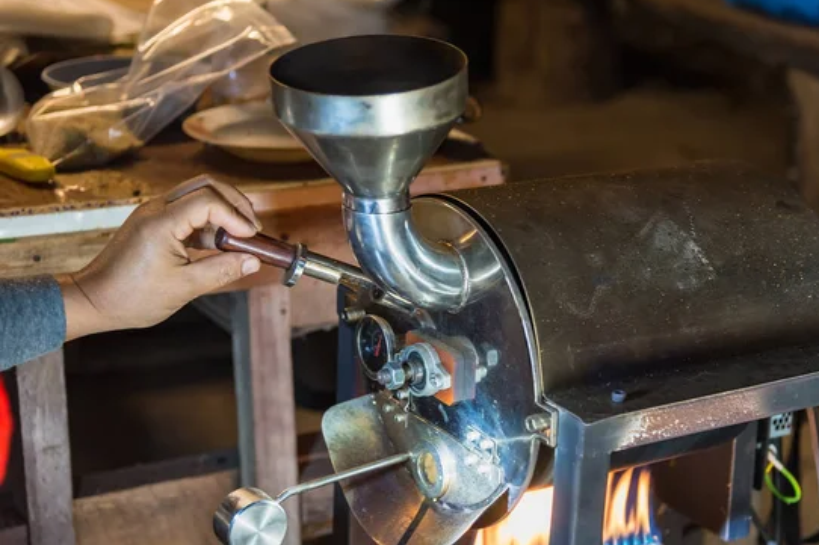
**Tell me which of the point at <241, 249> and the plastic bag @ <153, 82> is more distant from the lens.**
The plastic bag @ <153, 82>

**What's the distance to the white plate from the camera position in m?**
1.9 metres

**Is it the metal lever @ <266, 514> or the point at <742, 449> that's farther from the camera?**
The point at <742, 449>

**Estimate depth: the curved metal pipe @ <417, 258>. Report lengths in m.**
1.4 metres

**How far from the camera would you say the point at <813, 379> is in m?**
1.4 metres

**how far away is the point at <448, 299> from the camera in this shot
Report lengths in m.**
1.4 metres

